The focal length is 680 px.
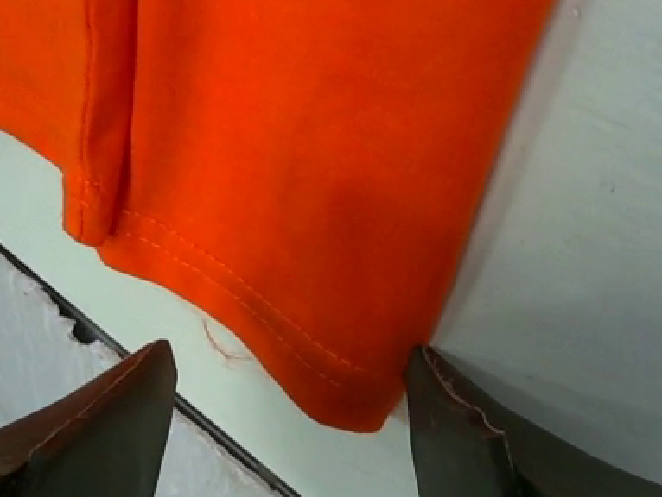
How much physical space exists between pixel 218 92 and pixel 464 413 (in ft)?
0.302

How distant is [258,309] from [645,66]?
9.8 cm

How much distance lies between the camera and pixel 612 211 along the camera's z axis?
114mm

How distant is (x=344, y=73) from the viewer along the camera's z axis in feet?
0.438

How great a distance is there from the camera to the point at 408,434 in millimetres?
158

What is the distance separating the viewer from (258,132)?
15.1cm

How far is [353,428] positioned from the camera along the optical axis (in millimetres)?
157

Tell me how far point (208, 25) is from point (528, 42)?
2.80 inches

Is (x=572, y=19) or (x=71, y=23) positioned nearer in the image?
(x=572, y=19)

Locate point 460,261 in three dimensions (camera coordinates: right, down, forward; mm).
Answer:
(26, 3, 136)

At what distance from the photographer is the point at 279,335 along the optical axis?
0.161 metres

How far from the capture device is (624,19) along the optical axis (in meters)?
0.105

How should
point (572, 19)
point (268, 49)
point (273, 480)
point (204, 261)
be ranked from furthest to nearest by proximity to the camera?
point (273, 480) > point (204, 261) > point (268, 49) > point (572, 19)

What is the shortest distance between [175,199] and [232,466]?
87 mm

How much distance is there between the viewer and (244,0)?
0.144m

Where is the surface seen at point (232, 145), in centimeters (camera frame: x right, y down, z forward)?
(-2.3, -2.3, 15.6)

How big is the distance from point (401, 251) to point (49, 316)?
0.546 ft

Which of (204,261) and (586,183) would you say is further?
(204,261)

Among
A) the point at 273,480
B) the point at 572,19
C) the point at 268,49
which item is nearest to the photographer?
the point at 572,19

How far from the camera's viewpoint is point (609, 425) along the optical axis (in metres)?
0.126

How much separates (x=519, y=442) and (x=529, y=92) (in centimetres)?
6.0

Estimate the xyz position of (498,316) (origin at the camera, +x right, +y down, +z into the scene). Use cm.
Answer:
(3.3, 1.4, 13.4)

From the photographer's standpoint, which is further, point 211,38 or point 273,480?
point 273,480
